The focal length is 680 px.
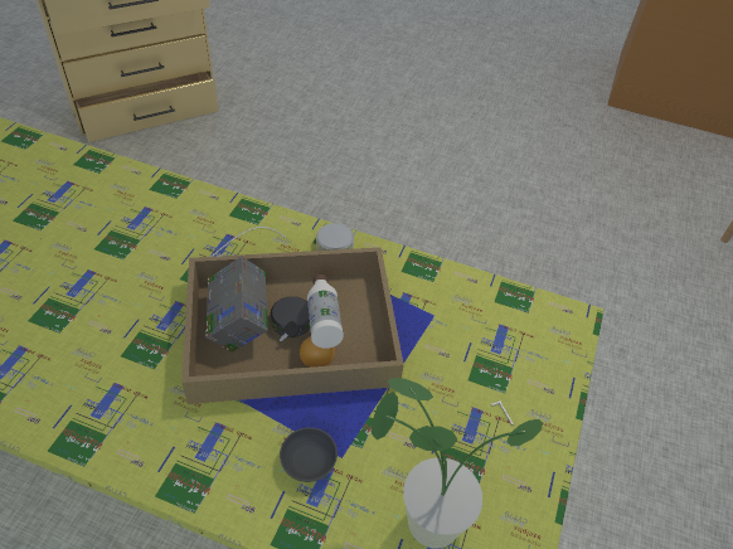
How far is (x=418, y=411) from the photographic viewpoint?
4.205 ft

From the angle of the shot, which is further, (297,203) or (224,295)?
(297,203)

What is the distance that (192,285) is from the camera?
1.355 metres

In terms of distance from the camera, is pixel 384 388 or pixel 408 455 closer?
pixel 408 455

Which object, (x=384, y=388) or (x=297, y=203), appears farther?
(x=297, y=203)

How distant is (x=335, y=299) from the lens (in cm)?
131.6

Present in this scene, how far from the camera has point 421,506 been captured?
1.046 meters

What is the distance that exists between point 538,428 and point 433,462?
239mm

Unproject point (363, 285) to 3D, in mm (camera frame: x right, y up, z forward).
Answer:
(-7, -23, 1473)

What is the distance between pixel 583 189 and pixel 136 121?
5.936 ft

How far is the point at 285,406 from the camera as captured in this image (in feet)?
4.179

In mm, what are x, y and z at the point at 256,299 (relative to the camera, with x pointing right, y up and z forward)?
(-214, -48, 1326)

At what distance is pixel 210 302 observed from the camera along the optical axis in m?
1.346

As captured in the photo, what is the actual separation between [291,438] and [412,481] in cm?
24.9

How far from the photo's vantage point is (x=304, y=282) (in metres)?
1.469

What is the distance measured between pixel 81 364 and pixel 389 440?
607 mm

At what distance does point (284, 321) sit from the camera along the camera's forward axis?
4.444 feet
